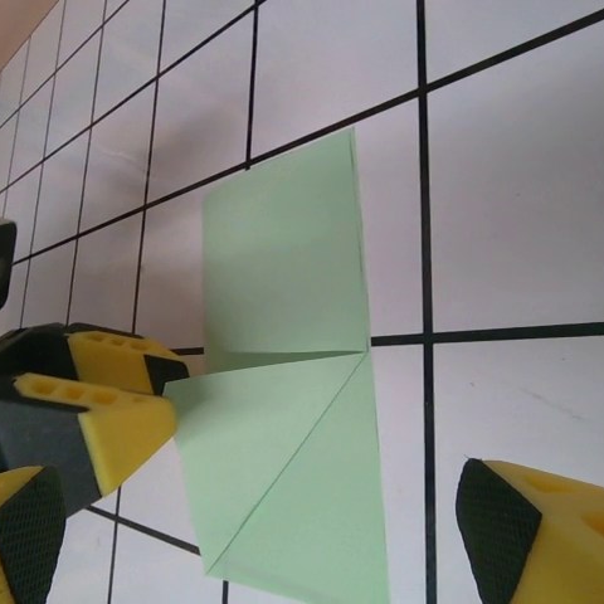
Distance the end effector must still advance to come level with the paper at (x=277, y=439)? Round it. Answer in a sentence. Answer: The paper at (x=277, y=439) lies ahead of the gripper tips, along the gripper axis, by 10 centimetres.
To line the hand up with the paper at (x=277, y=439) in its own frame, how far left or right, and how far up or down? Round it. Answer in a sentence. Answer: Aligning the claw with the paper at (x=277, y=439) in the gripper frame takes 1 centimetre to the right and 8 centimetres down.
